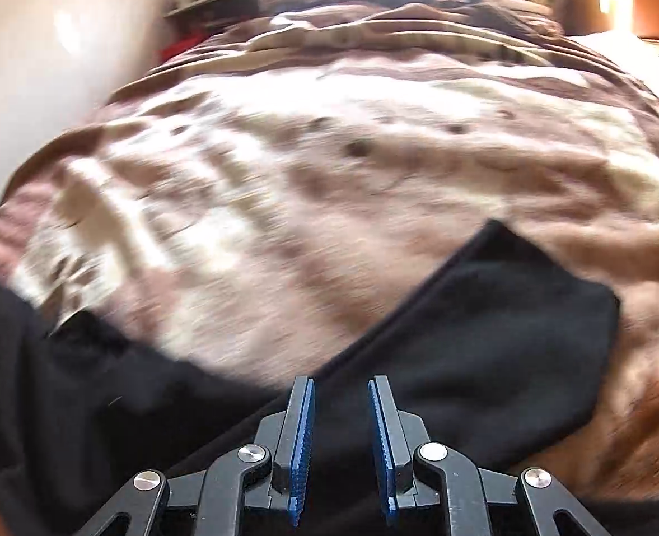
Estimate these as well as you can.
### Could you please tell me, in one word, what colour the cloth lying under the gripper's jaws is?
Black

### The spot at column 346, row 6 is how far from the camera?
83.2cm.

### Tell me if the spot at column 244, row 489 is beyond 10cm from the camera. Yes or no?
No.

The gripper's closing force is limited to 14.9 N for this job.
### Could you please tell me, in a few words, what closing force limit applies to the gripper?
14.9 N

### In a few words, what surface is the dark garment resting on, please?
A soft, patterned blanket

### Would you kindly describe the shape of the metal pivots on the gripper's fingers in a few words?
Small, round discs

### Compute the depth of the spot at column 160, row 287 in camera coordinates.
31.4cm.

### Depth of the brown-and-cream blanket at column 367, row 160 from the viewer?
37.1cm.

